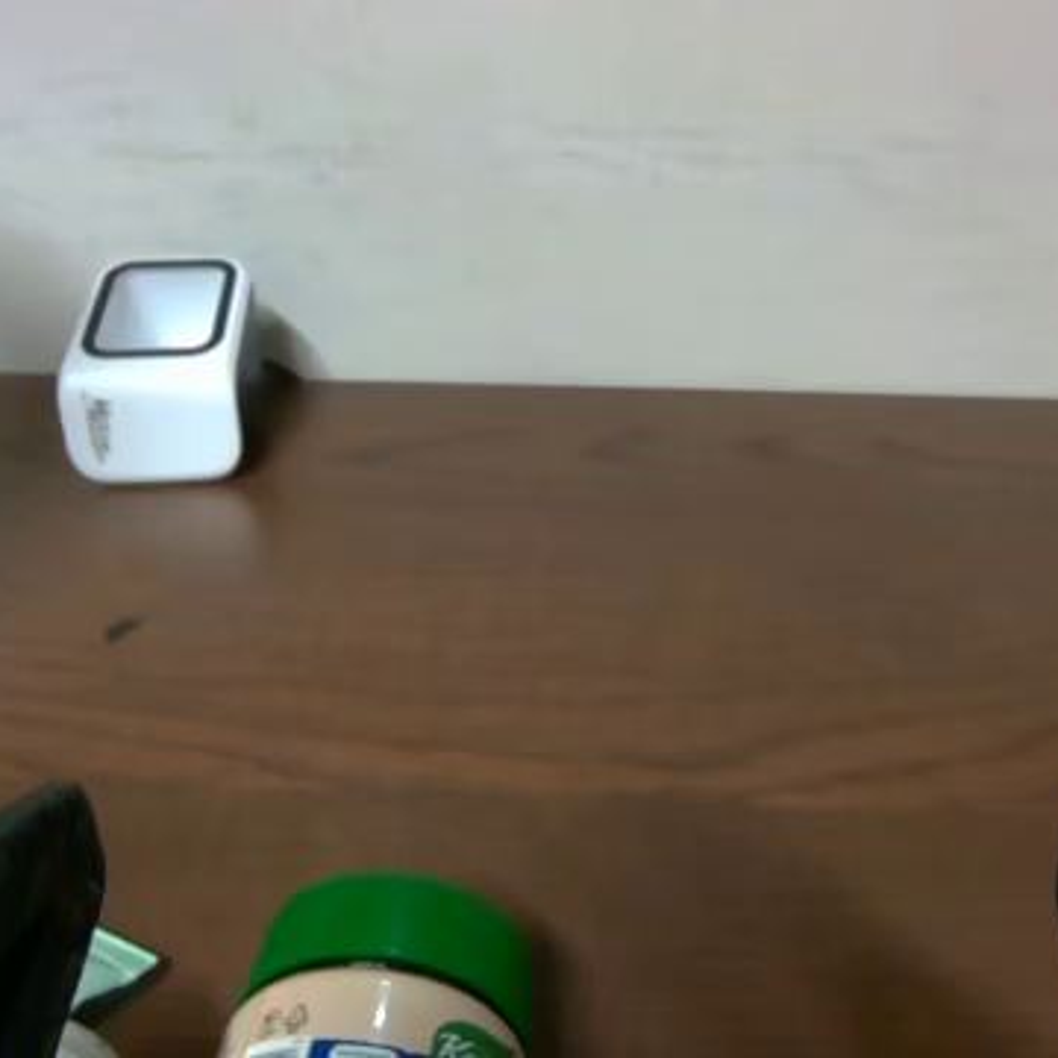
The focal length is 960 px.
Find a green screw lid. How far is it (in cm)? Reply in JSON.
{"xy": [398, 921], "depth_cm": 20.5}
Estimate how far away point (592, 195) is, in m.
0.565
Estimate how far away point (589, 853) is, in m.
0.302
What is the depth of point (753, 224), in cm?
57.0
